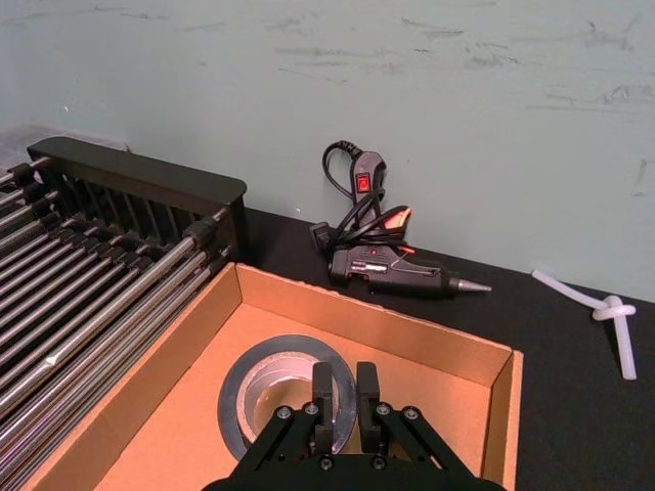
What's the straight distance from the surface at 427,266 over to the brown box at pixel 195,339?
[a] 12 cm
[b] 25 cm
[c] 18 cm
[c]
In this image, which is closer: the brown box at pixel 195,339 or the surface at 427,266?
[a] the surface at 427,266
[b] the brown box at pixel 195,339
[b]
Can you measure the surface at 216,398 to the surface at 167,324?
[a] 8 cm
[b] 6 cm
[b]
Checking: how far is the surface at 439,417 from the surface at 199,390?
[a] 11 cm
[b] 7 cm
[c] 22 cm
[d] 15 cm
[d]
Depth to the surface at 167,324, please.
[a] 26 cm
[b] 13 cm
[a]
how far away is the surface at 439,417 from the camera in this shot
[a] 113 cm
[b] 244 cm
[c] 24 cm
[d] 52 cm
[c]
